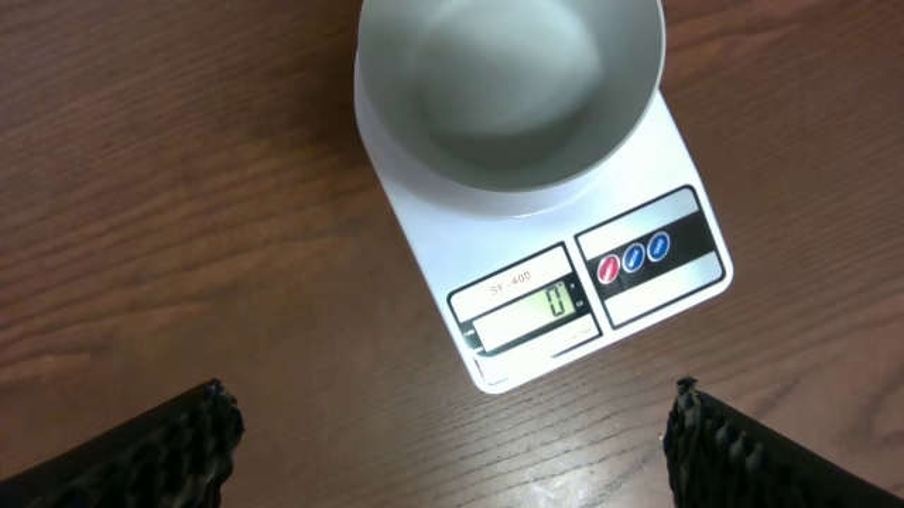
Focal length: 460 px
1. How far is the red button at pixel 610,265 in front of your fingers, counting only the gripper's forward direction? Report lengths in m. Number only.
0.143
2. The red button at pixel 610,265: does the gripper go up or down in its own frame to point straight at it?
down
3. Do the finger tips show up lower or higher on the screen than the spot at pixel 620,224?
lower
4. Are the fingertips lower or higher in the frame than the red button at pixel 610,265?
lower
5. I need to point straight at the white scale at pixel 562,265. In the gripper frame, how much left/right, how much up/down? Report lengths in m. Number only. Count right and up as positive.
[+0.056, -0.039]
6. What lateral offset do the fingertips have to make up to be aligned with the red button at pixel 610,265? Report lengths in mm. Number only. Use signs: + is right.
+82
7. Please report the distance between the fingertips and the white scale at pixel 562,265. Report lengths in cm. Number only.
15.8
